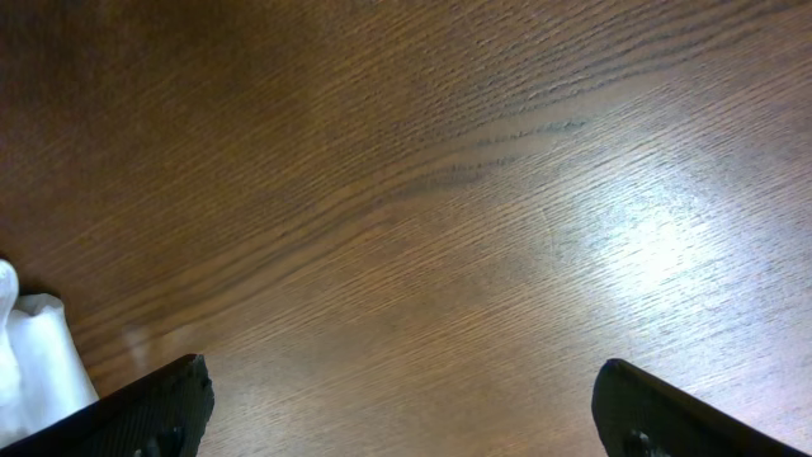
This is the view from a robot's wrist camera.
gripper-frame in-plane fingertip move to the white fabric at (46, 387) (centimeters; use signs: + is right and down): (-20.9, 11.4)
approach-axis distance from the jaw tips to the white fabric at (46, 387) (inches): 4.1
